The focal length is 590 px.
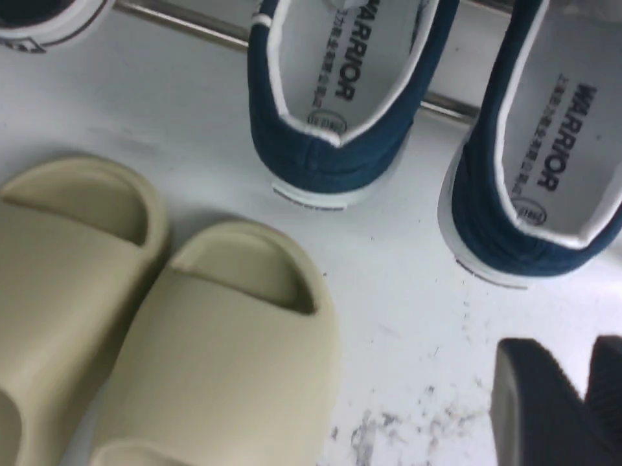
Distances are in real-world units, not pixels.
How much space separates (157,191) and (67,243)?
0.06 meters

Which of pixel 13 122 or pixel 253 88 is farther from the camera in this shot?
pixel 13 122

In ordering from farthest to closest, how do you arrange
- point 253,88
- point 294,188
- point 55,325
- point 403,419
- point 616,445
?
point 403,419
point 55,325
point 294,188
point 253,88
point 616,445

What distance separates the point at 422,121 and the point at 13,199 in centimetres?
23.0

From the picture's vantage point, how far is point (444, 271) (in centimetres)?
33.3

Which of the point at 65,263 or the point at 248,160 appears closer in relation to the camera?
the point at 65,263

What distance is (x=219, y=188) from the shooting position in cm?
34.1

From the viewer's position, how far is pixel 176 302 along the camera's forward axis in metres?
0.28

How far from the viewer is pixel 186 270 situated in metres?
0.30

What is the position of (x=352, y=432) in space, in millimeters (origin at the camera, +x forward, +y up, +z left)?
(324, -111, -23)

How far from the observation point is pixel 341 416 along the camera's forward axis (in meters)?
0.33

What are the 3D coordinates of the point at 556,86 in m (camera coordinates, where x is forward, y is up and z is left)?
(0.216, 0.054, -0.090)

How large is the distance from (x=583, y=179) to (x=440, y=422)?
17.2cm

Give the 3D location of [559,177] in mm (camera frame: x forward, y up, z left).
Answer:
(210, 20, -89)

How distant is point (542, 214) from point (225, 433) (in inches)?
6.16

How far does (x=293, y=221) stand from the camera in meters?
0.34

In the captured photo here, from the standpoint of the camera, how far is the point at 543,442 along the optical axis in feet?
0.28

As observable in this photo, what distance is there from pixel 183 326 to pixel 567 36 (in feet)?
0.65

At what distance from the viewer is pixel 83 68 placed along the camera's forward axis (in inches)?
13.76

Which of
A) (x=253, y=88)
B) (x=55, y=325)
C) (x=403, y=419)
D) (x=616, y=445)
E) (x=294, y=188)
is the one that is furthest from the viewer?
(x=403, y=419)

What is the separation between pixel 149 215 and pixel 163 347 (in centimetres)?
8.2

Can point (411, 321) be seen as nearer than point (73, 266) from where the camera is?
No

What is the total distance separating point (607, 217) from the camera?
0.19 metres
